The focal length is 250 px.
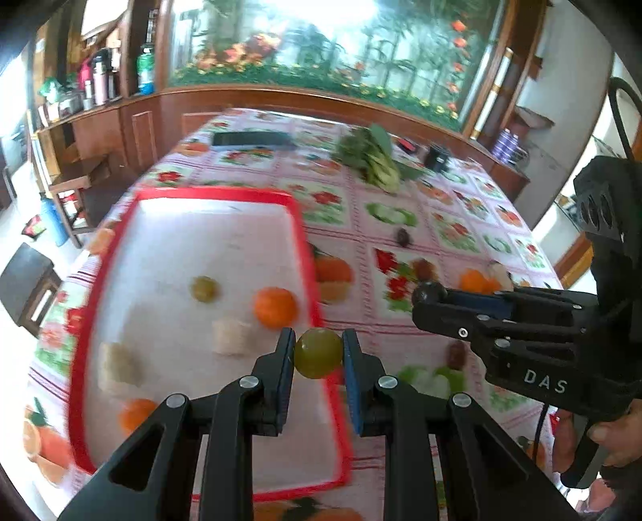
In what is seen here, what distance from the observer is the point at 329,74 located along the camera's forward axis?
38.44 inches

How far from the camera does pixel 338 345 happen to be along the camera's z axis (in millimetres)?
115

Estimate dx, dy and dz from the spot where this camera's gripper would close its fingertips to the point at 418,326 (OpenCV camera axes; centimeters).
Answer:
(6.3, 0.0, 1.3)

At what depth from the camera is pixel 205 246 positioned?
0.784ft

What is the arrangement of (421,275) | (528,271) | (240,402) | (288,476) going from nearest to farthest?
(240,402), (288,476), (421,275), (528,271)

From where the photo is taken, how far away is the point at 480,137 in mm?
1261

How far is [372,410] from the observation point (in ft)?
0.234

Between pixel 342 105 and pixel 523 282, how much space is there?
1143 millimetres

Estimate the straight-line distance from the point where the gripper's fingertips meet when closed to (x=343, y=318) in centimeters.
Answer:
9.9

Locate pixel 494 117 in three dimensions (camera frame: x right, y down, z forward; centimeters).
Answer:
(118.6, -103.3, 110.0)

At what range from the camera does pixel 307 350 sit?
0.363ft

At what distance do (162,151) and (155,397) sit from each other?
147.1 centimetres

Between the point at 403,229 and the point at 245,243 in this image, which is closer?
the point at 245,243

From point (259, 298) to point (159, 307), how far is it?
94 mm

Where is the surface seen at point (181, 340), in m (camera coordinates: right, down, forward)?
(-0.110, 0.056, 0.173)

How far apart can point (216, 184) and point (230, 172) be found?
4.0 centimetres

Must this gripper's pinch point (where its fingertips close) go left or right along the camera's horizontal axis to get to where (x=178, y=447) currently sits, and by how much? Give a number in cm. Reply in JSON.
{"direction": "left", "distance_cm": 3.8}

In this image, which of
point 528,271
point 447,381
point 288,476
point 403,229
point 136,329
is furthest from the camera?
point 528,271

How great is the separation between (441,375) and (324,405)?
0.394 feet

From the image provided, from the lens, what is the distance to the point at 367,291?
25.1cm

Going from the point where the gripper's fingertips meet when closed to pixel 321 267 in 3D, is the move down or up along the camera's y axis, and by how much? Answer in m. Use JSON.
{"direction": "up", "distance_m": 0.039}

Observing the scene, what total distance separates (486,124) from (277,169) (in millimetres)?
1681

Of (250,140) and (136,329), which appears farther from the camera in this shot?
(250,140)

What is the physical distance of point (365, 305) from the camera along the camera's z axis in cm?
24.1

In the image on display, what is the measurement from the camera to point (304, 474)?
130mm

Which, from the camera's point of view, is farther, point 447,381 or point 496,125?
point 496,125

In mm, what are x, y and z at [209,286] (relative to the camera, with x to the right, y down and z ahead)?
(-91, 13, 193)
